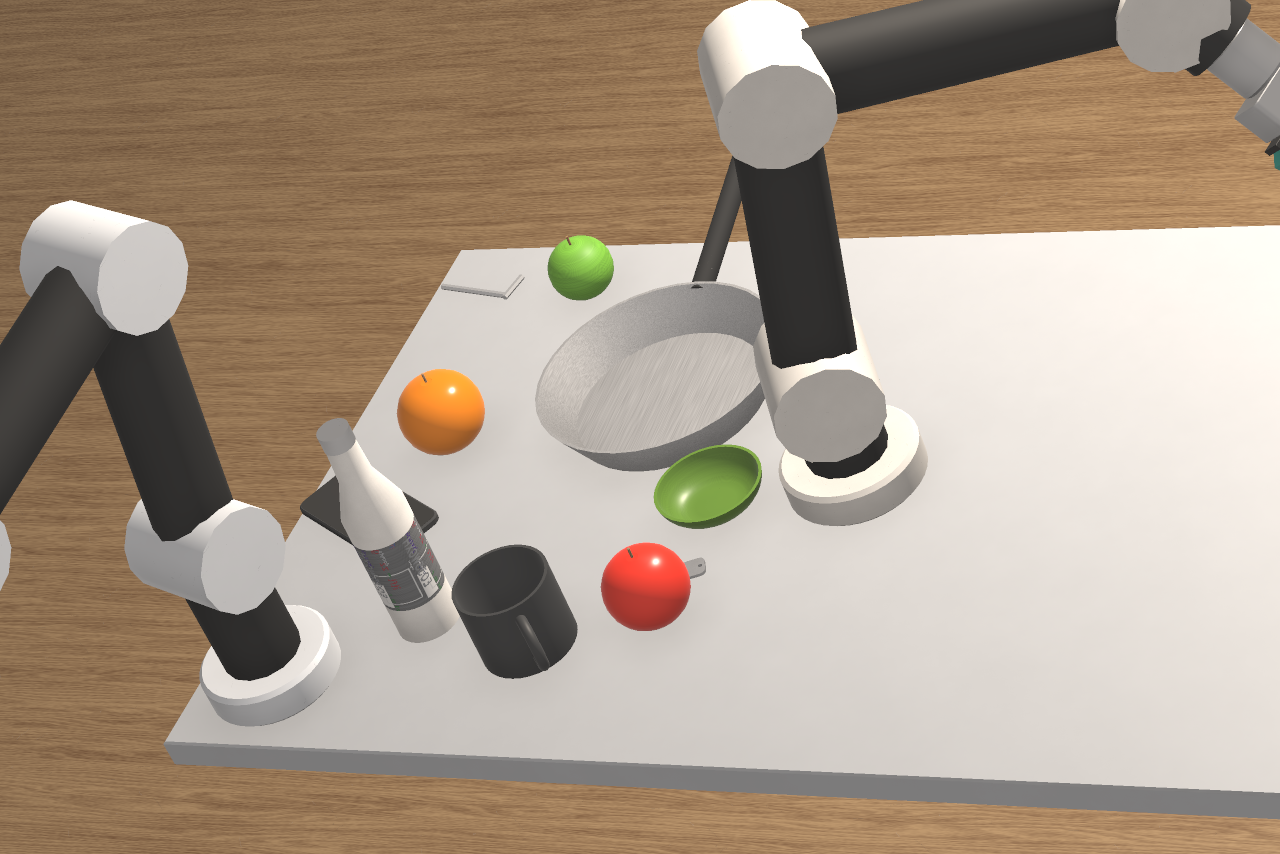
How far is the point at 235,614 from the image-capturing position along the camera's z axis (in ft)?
10.848

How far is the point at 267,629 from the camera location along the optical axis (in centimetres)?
333.0

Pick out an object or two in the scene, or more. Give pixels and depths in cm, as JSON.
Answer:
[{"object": "bottle", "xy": [388, 540], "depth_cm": 329.8}, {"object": "pan", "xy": [660, 366], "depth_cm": 355.7}]

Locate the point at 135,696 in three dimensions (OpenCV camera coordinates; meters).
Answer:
(-0.615, 0.329, 4.597)

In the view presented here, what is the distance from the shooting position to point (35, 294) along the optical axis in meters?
3.119

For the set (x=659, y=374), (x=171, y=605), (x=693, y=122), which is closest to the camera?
(x=659, y=374)

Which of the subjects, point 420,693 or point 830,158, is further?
point 830,158

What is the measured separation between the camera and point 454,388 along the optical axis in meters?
3.530

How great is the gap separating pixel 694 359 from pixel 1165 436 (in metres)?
0.510

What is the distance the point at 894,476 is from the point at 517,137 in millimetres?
2084

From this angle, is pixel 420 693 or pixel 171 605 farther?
pixel 171 605

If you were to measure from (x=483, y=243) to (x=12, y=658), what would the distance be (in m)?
0.865

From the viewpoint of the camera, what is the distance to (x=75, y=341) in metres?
3.091

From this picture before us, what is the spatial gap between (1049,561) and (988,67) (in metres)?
0.417

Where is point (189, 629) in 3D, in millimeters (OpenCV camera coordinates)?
(-557, 250, 4662)

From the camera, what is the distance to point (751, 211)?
10.280 feet

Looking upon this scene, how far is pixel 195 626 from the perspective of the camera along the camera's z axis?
4663 mm

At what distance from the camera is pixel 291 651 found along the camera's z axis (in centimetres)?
335.7
